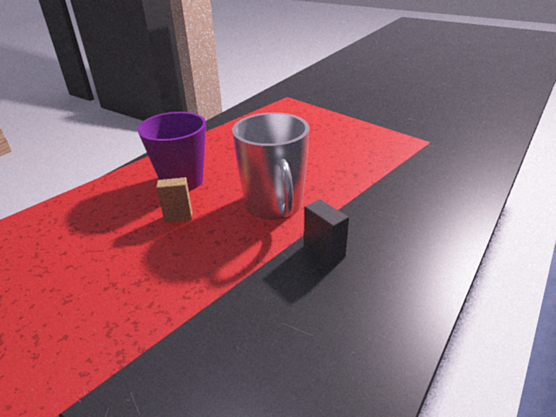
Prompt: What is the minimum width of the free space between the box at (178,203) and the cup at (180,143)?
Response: About 4.2 centimetres

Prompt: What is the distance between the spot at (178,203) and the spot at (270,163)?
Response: About 13.3 centimetres

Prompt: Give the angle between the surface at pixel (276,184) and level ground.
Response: About 86°

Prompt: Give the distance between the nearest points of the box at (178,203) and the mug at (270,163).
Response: About 6.6 centimetres

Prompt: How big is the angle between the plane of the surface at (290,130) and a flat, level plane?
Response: About 88°

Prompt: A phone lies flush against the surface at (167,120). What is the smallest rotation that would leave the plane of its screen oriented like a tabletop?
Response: About 81°

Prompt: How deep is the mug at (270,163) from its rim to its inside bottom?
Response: About 10.8 centimetres

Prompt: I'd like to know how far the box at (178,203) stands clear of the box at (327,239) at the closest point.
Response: About 15.3 centimetres

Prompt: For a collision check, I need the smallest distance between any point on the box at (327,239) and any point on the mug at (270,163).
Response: About 1.6 centimetres

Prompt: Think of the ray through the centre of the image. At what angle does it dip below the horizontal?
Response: About 36°

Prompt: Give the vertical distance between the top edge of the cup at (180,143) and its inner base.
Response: About 8.5 centimetres

